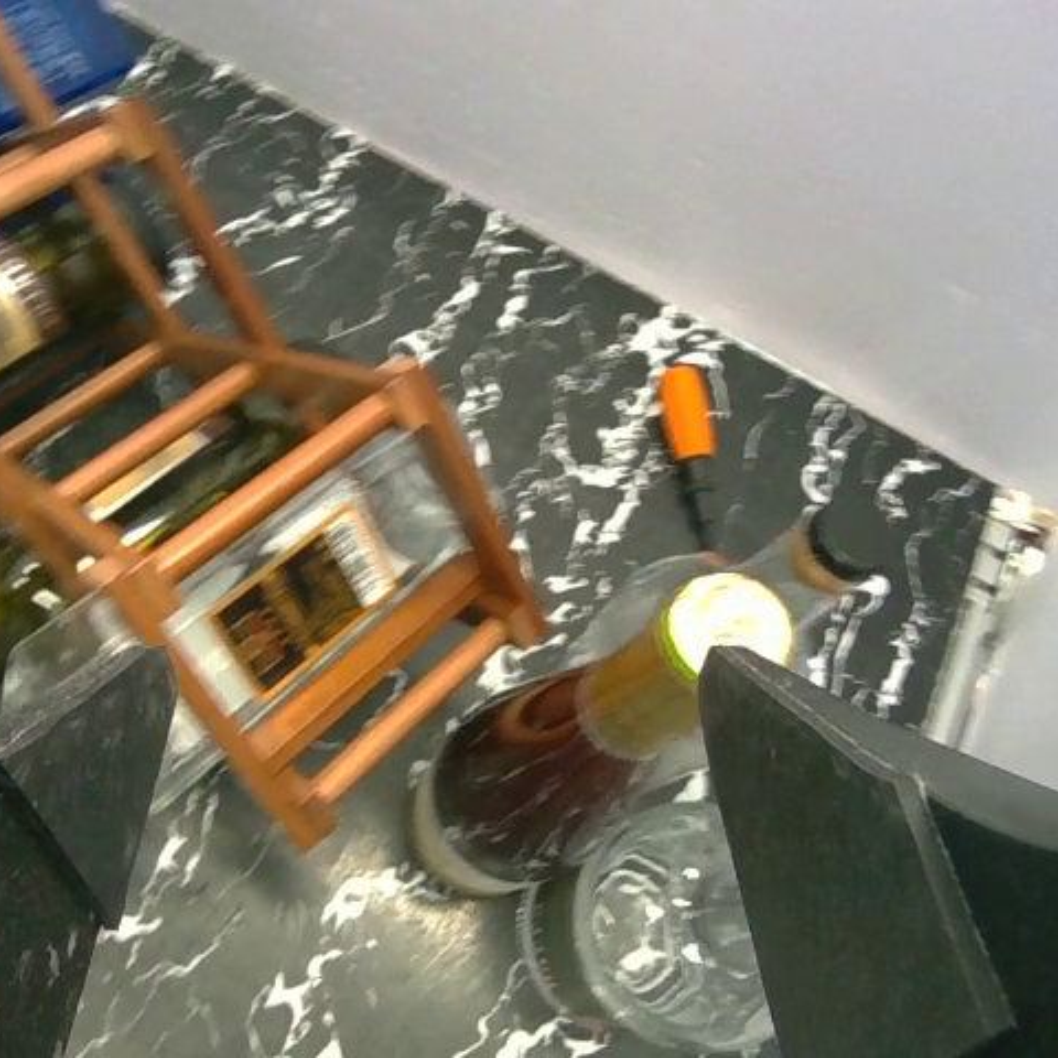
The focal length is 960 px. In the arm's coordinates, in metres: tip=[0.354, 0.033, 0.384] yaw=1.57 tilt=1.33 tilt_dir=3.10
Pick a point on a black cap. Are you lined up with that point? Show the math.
Black cap: at (851, 545)
Where the gripper would land, going straight down: (324, 897)
Gap right in the picture ~ 0.152 m
Gap up in the picture ~ 0.081 m
Picture right, in the arm's axes = (cos(yaw), sin(yaw)) = (cos(1.57), sin(1.57)) = (0.001, 1.000)
Picture up, in the arm's axes = (-sin(yaw), cos(yaw)) = (-1.000, 0.001)
Move = gap right * picture right + gap up * picture up = 0.152 * (0.001, 1.000) + 0.081 * (-1.000, 0.001) = (-0.081, 0.152) m
Target = tip + move = (0.354, 0.033) + (-0.081, 0.152) = (0.273, 0.185) m
Distance to move = sqrt((-0.081)**2 + 0.152**2) = 0.172 m
Lined up (within 0.02 m)? 0.172 >= 0.02, so no
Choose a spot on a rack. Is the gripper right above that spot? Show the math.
Rack: at (351, 397)
Where the gripper would land, going straight down: (324, 897)
Gap right in the picture ~ -0.006 m (measured in the arm's xy plane; from this camera angle, the point appears right of the landing spot)
Gap up in the picture ~ 0.153 m
Picture right, in the arm's axes = (cos(yaw), sin(yaw)) = (cos(1.57), sin(1.57)) = (0.001, 1.000)
Picture up, in the arm's axes = (-sin(yaw), cos(yaw)) = (-1.000, 0.001)
Move = gap right * picture right + gap up * picture up = -0.006 * (0.001, 1.000) + 0.153 * (-1.000, 0.001) = (-0.153, -0.006) m
Target = tip + move = (0.354, 0.033) + (-0.153, -0.006) = (0.201, 0.027) m
Distance to move = sqrt((-0.153)**2 + (-0.006)**2) = 0.153 m
Lined up (within 0.02 m)? 0.153 >= 0.02, so no
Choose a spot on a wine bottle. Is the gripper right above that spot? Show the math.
Wine bottle: at (20, 287)
Where the gripper would land, going straight down: (324, 897)
Gap right in the picture ~ -0.165 m
Gap up in the picture ~ 0.269 m
Picture right, in the arm's axes = (cos(yaw), sin(yaw)) = (cos(1.57), sin(1.57)) = (0.001, 1.000)
Picture up, in the arm's axes = (-sin(yaw), cos(yaw)) = (-1.000, 0.001)
Move = gap right * picture right + gap up * picture up = -0.165 * (0.001, 1.000) + 0.269 * (-1.000, 0.001) = (-0.269, -0.165) m
Target = tip + move = (0.354, 0.033) + (-0.269, -0.165) = (0.085, -0.132) m
Distance to move = sqrt((-0.269)**2 + (-0.165)**2) = 0.316 m
Lined up (within 0.02 m)? 0.316 >= 0.02, so no
